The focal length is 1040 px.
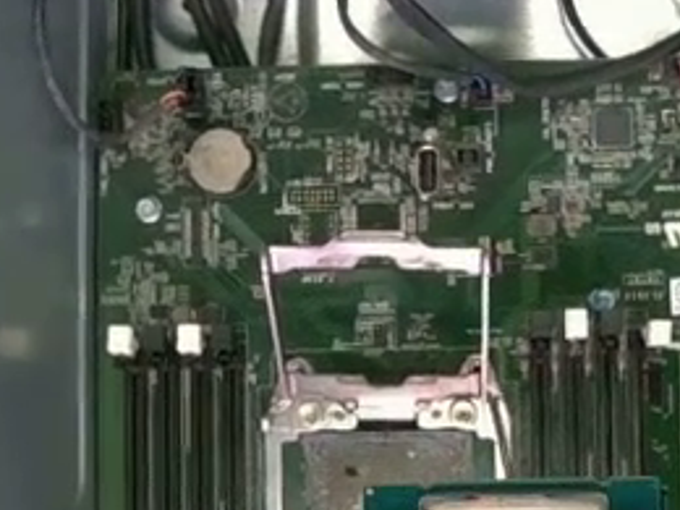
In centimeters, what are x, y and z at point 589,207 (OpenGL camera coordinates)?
(7.8, 1.5, -31.6)

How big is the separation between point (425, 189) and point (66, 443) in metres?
0.129

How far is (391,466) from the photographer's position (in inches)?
12.57

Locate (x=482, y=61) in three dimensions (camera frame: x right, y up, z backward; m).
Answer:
(0.040, 0.055, -0.290)

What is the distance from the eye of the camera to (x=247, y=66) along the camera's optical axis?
0.332 m

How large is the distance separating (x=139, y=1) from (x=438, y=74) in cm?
10.4

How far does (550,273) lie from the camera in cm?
31.8

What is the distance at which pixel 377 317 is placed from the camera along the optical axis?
324 millimetres

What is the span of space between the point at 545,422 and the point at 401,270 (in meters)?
0.064

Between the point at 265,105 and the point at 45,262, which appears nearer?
the point at 45,262

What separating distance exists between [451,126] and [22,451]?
154mm

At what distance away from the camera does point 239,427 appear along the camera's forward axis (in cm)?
32.5

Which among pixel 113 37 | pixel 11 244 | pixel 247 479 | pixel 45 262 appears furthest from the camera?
pixel 113 37

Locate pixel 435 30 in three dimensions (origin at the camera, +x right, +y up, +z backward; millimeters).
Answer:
(26, 60, -275)

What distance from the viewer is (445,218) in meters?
0.322

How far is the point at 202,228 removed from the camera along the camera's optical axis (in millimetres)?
332

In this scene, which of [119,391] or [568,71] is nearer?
[568,71]

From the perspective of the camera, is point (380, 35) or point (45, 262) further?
point (380, 35)

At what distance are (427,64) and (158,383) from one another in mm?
129

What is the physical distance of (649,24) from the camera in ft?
1.077

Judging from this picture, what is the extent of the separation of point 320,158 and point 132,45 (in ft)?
0.251

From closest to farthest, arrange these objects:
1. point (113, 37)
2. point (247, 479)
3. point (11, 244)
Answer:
point (11, 244)
point (247, 479)
point (113, 37)

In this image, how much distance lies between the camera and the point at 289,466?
32.4 cm
